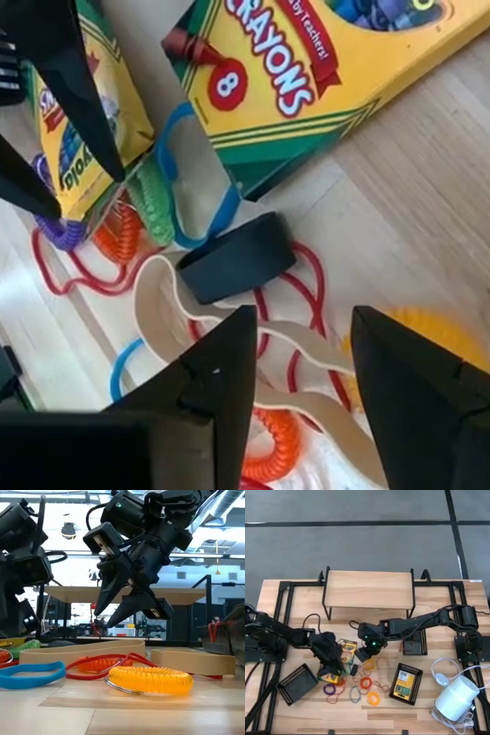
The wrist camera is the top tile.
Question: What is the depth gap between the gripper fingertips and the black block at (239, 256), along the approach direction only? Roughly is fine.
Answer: Roughly 2 inches.

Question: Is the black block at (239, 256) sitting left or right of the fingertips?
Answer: Left.

